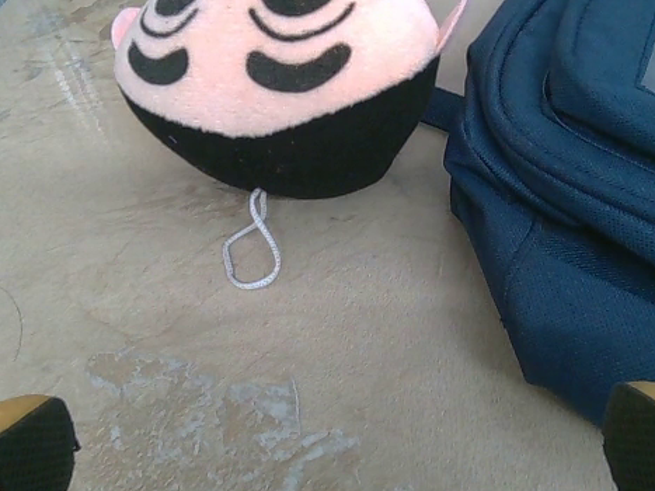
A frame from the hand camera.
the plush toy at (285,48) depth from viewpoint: 16 centimeters
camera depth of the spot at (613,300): 15 centimeters
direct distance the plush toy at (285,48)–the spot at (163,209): 10 centimeters
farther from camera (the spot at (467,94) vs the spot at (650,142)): the spot at (467,94)
